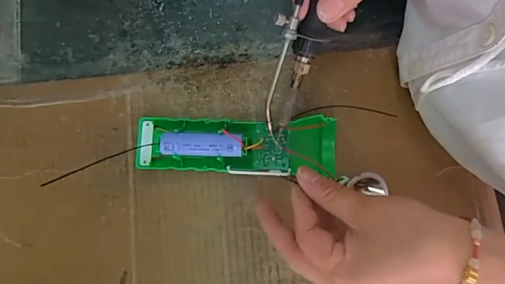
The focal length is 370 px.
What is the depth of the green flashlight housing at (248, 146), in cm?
29.7
